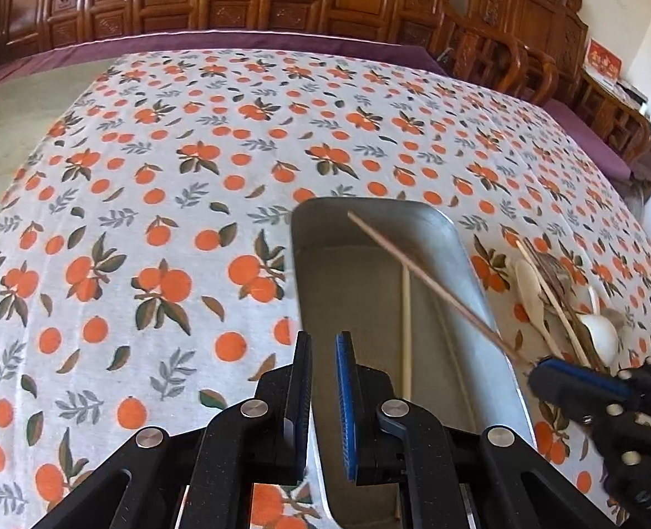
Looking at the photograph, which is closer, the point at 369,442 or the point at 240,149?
the point at 369,442

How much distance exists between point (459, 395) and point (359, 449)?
0.585 feet

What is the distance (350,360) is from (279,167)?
10.56 inches

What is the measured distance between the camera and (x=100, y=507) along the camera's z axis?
45 mm

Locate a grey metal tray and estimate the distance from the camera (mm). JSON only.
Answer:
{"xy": [444, 351], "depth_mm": 236}

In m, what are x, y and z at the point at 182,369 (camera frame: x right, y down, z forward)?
(-0.091, 0.067, 0.197)

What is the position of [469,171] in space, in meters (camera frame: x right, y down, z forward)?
(0.185, -0.119, 0.397)

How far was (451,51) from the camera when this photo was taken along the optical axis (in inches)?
38.62

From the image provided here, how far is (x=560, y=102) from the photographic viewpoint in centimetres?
121.0

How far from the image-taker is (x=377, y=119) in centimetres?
43.1

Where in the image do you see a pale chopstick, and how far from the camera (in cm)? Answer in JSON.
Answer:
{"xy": [403, 324], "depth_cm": 24.4}

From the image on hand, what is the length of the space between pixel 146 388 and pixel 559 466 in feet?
1.006

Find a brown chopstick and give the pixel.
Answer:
(423, 274)

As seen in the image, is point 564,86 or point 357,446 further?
point 564,86

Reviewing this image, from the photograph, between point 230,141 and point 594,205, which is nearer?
point 230,141

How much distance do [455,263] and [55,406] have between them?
0.983 ft

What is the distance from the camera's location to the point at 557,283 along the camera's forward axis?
11.07 inches

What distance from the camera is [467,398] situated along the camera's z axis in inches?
8.44

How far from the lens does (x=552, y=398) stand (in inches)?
5.09

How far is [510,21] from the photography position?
102.0 cm
